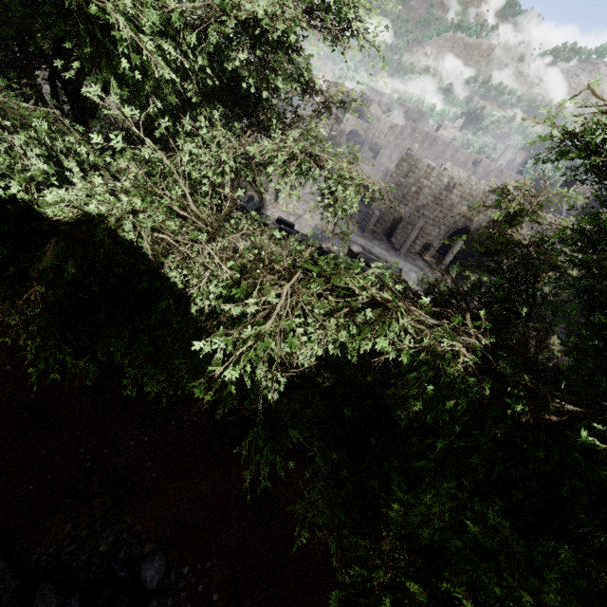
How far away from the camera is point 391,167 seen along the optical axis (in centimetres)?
7012

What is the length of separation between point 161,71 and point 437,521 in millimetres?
5808

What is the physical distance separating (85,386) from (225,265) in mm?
9200

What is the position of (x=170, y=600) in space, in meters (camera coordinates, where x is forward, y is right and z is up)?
(7.18, -3.15, -7.04)

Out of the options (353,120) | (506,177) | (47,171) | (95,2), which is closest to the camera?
(95,2)

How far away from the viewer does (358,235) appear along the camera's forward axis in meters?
25.8

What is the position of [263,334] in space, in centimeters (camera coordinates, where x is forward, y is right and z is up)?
(298, -40, -30)

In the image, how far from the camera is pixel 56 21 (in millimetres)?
4012

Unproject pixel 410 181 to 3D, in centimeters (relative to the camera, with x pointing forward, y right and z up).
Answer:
(2577, 906, 1035)

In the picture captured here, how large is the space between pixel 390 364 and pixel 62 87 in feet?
39.5

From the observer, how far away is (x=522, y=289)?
5625 millimetres

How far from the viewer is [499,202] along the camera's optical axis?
209 inches

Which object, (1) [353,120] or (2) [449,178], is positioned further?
(1) [353,120]

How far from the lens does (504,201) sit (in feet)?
18.1

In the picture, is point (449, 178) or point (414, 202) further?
point (414, 202)

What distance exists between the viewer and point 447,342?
3.84 m

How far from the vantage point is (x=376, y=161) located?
6862 cm

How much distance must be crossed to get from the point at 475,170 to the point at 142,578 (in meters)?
77.1

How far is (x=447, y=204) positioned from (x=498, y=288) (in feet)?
77.2

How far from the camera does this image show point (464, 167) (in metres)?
64.4

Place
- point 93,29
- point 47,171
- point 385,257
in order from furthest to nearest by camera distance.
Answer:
point 385,257 → point 47,171 → point 93,29

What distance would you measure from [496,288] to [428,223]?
23539 millimetres
